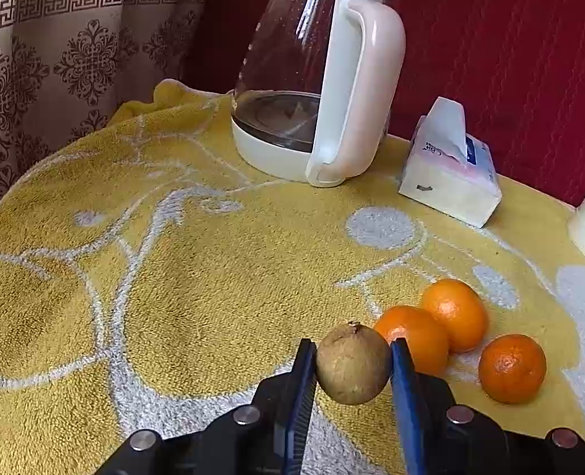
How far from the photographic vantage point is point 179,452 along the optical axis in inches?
2.88

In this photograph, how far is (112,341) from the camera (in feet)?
0.498

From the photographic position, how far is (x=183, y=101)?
335mm

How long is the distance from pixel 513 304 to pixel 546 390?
0.236ft

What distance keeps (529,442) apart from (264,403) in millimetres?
72

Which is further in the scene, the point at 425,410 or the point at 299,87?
the point at 299,87

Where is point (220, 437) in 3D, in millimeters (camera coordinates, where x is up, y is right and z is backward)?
(-46, -19, -72)

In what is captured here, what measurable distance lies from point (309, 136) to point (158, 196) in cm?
12.9

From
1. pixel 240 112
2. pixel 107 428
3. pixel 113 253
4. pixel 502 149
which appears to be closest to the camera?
pixel 107 428

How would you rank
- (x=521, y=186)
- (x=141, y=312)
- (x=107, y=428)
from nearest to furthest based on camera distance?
1. (x=107, y=428)
2. (x=141, y=312)
3. (x=521, y=186)

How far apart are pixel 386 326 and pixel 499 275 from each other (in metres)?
0.140

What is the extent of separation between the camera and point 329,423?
0.475ft

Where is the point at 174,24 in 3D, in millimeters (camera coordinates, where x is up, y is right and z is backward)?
(500, -299, -682)

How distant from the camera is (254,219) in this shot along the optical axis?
245 millimetres

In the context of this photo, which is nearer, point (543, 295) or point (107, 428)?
point (107, 428)

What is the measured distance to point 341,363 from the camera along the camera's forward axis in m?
0.104

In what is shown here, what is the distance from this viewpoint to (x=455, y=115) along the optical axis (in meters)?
0.341

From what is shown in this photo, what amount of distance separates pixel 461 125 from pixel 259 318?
301mm

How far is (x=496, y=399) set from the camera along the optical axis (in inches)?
6.15

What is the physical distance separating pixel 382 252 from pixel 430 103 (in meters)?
0.656

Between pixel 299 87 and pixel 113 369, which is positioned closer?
pixel 113 369

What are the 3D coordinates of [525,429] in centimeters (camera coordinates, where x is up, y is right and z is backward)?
(-11.1, 12.9, -14.3)

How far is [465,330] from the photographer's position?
17.0cm
